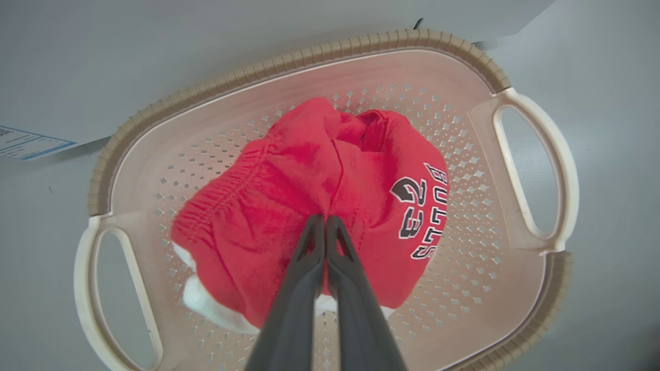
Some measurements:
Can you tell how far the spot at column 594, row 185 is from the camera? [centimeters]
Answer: 37.7 cm
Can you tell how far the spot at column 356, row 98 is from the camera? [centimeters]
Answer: 20.5 cm
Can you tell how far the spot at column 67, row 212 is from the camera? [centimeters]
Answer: 26.6 cm
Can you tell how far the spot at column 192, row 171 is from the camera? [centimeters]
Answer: 19.6 cm
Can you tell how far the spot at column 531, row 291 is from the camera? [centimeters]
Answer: 16.5 cm
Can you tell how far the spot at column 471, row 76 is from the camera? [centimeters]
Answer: 16.7 cm
